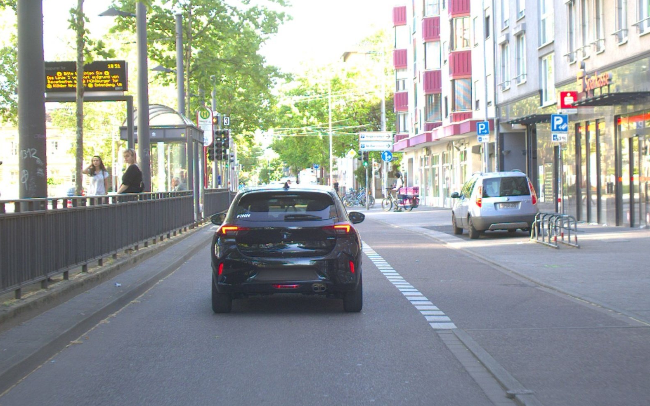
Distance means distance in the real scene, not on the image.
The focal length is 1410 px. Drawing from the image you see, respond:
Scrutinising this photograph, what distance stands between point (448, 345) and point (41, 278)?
164 inches

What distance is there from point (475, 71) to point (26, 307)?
51.1 metres

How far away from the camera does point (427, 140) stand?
249 ft

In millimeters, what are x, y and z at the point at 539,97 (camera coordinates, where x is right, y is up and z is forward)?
(7606, 3721, 50189)

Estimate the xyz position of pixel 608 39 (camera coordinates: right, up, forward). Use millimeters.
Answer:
(7891, 4516, 39462)

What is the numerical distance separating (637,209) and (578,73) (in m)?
7.20

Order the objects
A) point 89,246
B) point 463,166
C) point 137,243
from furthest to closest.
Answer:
point 463,166 → point 137,243 → point 89,246

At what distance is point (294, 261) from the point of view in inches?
589

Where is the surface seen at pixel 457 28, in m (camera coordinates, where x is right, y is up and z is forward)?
(6.78, 8.88, 72.28)

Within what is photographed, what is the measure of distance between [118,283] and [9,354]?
7.17 m

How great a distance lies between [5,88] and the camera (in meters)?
69.6

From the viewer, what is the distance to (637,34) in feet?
121

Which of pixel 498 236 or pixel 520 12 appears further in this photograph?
pixel 520 12

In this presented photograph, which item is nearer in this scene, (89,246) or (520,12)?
(89,246)

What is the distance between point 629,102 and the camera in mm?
34388

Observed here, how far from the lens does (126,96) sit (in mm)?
27243

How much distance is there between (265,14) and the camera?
1740 inches

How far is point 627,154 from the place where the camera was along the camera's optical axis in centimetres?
3770

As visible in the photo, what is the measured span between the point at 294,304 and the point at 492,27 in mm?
47049

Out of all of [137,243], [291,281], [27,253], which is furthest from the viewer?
[137,243]

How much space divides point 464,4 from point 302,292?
5053 centimetres

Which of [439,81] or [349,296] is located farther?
[439,81]

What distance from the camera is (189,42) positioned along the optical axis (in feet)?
141
